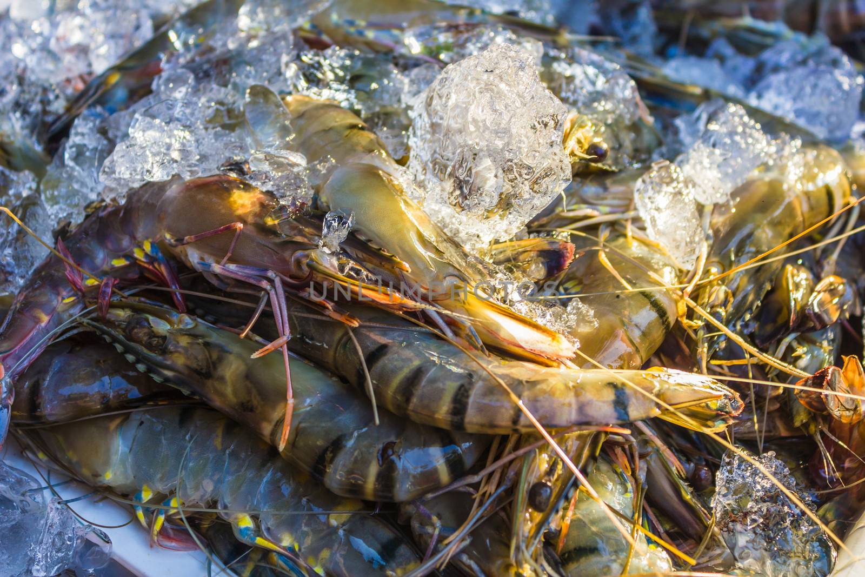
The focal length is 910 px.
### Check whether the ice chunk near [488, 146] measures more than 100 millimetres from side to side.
no

